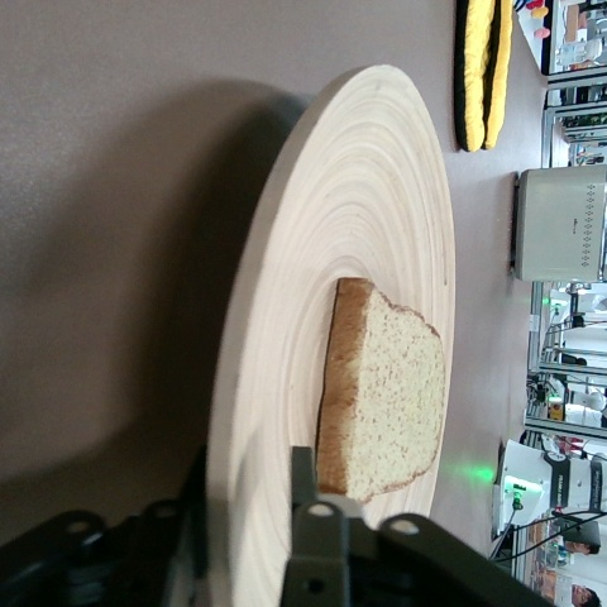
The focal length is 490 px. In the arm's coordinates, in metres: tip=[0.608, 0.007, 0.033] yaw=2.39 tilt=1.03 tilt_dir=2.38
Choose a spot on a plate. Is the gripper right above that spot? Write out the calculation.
Plate: at (353, 215)
Going straight down, the gripper lands at: (254, 493)
Offset right in the image ≈ 0.104 m
Offset up in the image ≈ 0.100 m
Image right, in the arm's axes = (cos(yaw), sin(yaw)) = (cos(2.39), sin(2.39)) = (-0.731, 0.683)
Image up, in the arm's axes = (-sin(yaw), cos(yaw)) = (-0.683, -0.731)
Move = offset right × image right + offset up × image up = 0.104 × (-0.731, 0.683) + 0.100 × (-0.683, -0.731) = (-0.144, -0.002) m
Target = tip + move = (0.608, 0.007) + (-0.144, -0.002) = (0.464, 0.005) m
Length of the move = √((-0.144)² + (-0.002)²) = 0.144 m
Lined up (within 0.02 m)? 0.144 ≥ 0.02, so no
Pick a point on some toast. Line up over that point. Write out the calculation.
Toast: at (385, 398)
Going straight down, the gripper lands at: (254, 493)
Offset right in the image ≈ 0.129 m
Offset up in the image ≈ 0.000 m
Image right, in the arm's axes = (cos(yaw), sin(yaw)) = (cos(2.39), sin(2.39)) = (-0.731, 0.683)
Image up, in the arm's axes = (-sin(yaw), cos(yaw)) = (-0.683, -0.731)
Move = offset right × image right + offset up × image up = 0.129 × (-0.731, 0.683) + 0.000 × (-0.683, -0.731) = (-0.094, 0.088) m
Target = tip + move = (0.608, 0.007) + (-0.094, 0.088) = (0.514, 0.095) m
Length of the move = √((-0.094)² + 0.088²) = 0.129 m
Lined up to begin with (within 0.02 m)? 0.129 ≥ 0.02, so no
